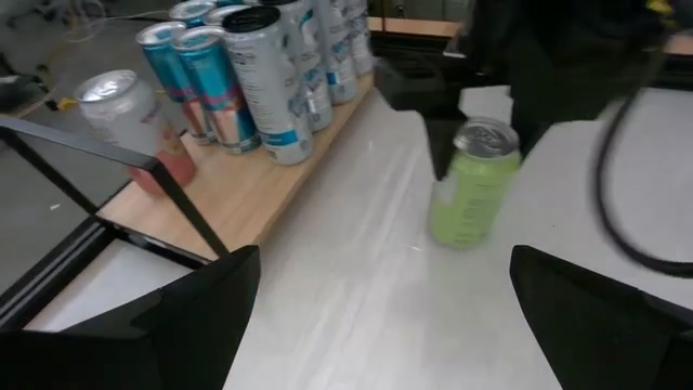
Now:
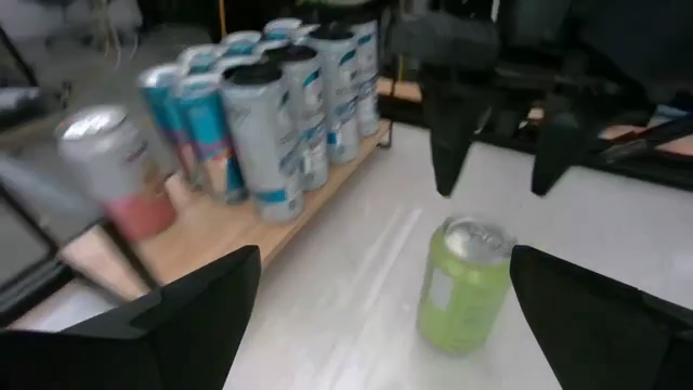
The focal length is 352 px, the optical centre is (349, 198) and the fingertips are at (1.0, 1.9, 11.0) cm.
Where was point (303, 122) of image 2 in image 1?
[303, 64]
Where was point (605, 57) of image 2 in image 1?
out of view
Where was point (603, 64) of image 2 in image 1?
out of view
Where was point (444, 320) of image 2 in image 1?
[449, 213]
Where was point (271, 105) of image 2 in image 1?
[273, 48]
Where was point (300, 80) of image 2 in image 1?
[296, 21]
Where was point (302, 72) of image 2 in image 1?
[297, 12]
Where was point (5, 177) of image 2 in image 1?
[44, 139]
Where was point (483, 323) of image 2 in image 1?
[486, 217]
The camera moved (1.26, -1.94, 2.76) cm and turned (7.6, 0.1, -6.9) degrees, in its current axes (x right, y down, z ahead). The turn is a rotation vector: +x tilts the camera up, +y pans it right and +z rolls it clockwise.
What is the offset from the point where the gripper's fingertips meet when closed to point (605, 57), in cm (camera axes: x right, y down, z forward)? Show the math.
In image 1: out of view, so can't triangulate
Depth ≈ 17.4 cm
Right of the camera ≈ 12.9 cm
Down from the camera ≈ -7.1 cm
From the fingertips = (right, down, depth) - fingertips = (12.9, -7.1, 17.4) - (1.0, 1.9, 11.0) = (11.9, -9.0, 6.4) cm
Between the fingers? no
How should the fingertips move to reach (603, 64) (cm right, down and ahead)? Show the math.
In image 1: out of view, so can't triangulate
Depth ≈ 18.1 cm
Right of the camera ≈ 13.3 cm
Down from the camera ≈ -7.0 cm
From the fingertips = (right, down, depth) - fingertips = (13.3, -7.0, 18.1) - (1.0, 1.9, 11.0) = (12.3, -8.9, 7.1) cm
Between the fingers? no
